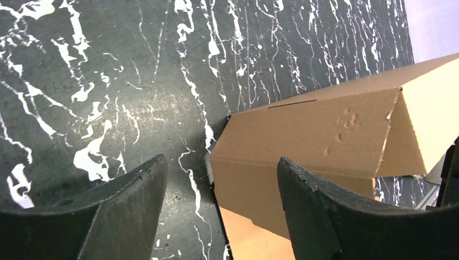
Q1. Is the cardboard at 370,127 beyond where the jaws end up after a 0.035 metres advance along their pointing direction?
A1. No.

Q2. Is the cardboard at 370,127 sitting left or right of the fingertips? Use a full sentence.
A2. In this image, the cardboard at 370,127 sits on the gripper's right.

